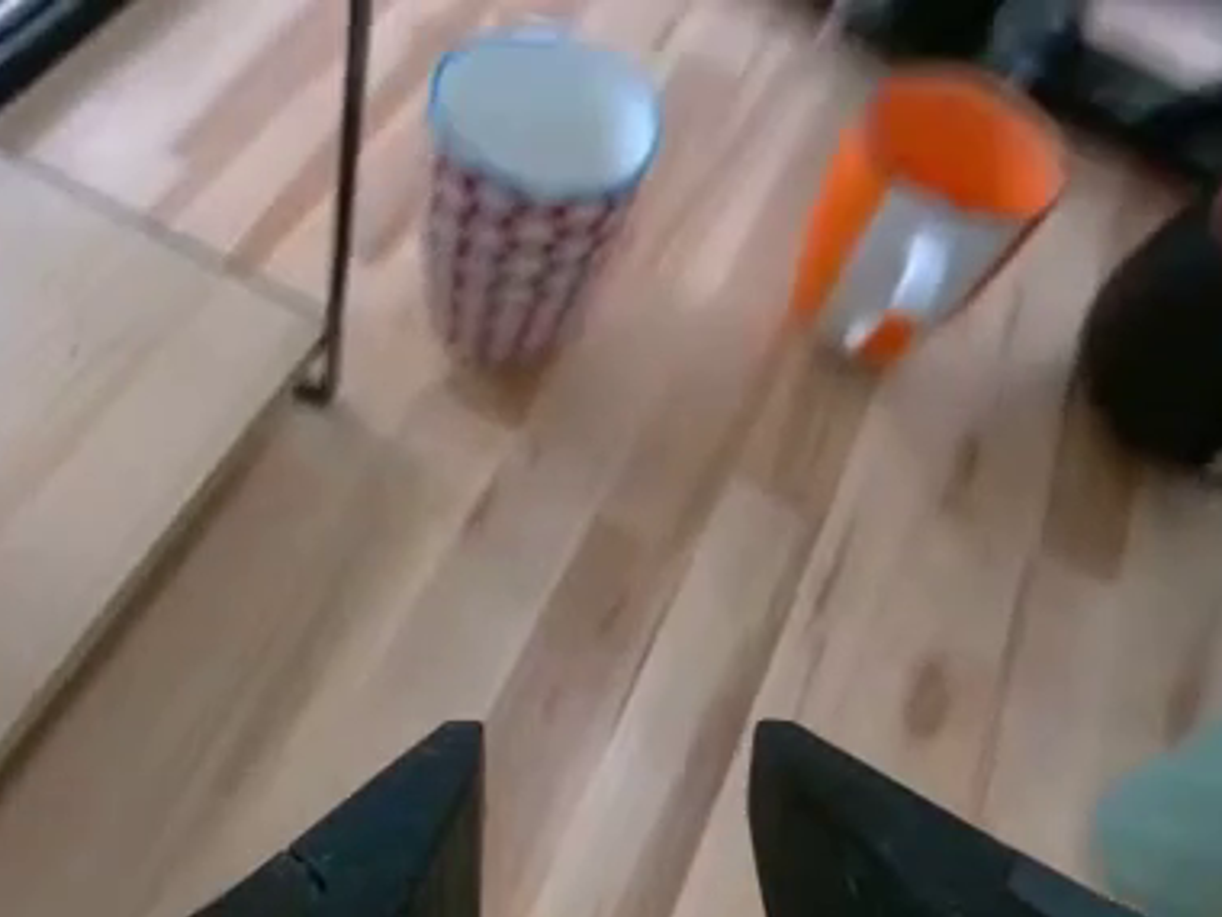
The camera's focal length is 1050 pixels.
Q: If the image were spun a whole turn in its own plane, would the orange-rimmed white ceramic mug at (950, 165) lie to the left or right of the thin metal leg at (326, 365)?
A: right
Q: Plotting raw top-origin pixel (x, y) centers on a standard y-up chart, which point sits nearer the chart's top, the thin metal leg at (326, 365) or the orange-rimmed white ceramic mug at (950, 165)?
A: the thin metal leg
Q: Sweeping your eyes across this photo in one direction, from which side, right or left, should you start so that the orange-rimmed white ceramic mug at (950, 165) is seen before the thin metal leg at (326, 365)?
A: right
